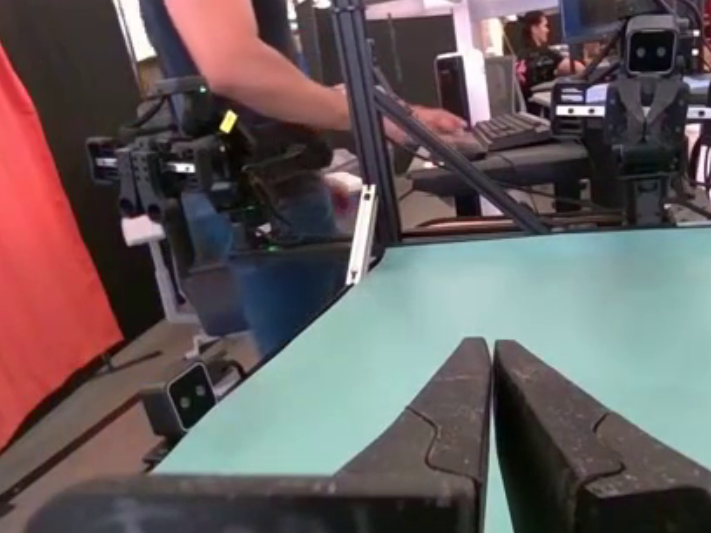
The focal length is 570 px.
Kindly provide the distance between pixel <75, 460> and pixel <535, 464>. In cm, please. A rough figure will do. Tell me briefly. A straight line from pixel <75, 460> to pixel <535, 464> would be 249 cm long.
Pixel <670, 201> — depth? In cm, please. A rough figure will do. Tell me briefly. Pixel <670, 201> appears at a camera distance of 70 cm.
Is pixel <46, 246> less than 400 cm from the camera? Yes
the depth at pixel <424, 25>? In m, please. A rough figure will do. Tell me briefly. Pixel <424, 25> is at a depth of 3.36 m.
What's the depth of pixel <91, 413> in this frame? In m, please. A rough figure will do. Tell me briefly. The z-distance from the camera to pixel <91, 413> is 2.55 m.
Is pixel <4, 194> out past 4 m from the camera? No
